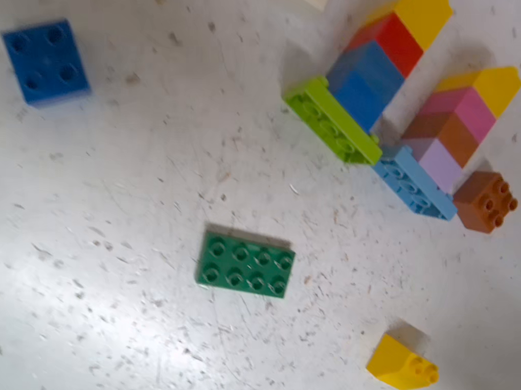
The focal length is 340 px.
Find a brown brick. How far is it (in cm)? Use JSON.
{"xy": [484, 202], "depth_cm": 24.5}
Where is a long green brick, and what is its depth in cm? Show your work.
Position in the image: (246, 264)
Edge pixels: (199, 254), (290, 273)
Apparent size = sqrt((290 - 199)**2 + (273 - 254)**2) = 93 px
Physical size ~ 6.3 cm
Distance from the camera = focal length * physical size / apparent size = 340 * 6.3 / 93 = 23.0 cm
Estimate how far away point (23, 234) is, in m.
0.194
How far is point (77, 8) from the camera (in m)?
0.181
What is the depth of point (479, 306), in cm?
29.5
